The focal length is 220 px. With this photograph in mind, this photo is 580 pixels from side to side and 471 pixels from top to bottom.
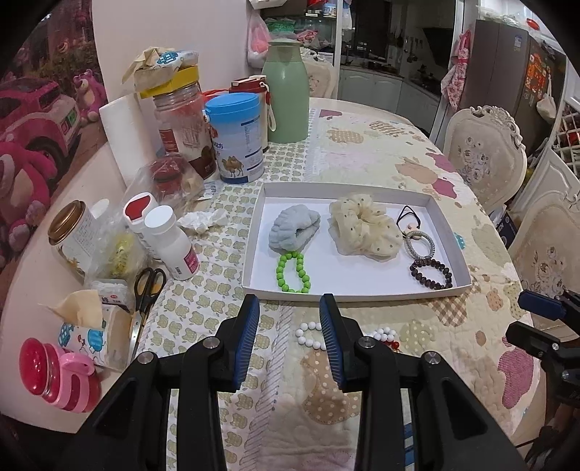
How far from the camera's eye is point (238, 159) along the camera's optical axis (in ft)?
1.301

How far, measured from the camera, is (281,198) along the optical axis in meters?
0.408

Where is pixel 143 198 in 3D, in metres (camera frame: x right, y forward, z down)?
(-0.209, 0.264, -0.065)

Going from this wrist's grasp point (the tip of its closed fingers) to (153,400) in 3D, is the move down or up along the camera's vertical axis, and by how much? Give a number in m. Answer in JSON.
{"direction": "down", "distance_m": 0.017}

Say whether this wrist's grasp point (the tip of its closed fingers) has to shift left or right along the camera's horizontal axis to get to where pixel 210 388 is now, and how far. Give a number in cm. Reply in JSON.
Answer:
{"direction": "left", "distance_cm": 2.5}

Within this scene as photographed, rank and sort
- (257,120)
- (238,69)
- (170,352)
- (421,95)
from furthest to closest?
(421,95), (238,69), (257,120), (170,352)

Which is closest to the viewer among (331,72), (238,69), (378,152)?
(378,152)

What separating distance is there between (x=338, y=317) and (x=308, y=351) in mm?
174

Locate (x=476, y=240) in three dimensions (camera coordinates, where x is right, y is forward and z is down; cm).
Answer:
(39.1, 34.7, -0.7)

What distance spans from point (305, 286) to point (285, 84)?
0.459 meters

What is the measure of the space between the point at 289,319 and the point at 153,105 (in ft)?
1.517

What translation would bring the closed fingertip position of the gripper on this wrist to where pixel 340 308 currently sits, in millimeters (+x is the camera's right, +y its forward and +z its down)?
(66, 147, 50)

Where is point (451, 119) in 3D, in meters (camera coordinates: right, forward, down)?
(0.768, 0.733, -0.591)

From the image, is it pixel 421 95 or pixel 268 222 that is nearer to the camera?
pixel 268 222

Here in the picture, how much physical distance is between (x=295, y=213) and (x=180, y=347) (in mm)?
248

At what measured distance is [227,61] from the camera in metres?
0.782

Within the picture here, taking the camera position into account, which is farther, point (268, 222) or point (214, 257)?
point (268, 222)

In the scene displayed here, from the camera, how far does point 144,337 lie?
0.776 feet

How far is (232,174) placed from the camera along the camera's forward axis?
422 mm

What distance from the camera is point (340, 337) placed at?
0.274 ft

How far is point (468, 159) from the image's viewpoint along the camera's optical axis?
2.269ft

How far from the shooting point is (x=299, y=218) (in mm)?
319

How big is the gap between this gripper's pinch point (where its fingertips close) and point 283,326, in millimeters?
149

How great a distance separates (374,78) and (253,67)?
224.6cm

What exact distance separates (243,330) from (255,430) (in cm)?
19.5

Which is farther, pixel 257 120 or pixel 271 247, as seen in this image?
pixel 257 120

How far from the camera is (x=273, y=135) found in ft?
1.777
